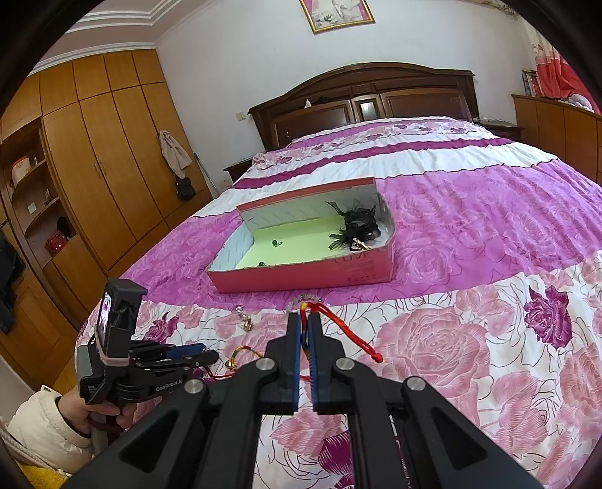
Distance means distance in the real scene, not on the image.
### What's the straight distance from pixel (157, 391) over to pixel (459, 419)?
8.7 inches

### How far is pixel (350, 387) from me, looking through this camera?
2.7 inches

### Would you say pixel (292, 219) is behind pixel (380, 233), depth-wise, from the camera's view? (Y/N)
Y

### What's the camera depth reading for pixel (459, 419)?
1.7 inches

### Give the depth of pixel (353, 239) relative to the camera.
13.5 inches

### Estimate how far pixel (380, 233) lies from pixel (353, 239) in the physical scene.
1.9 inches

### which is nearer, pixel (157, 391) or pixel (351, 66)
Pixel (157, 391)

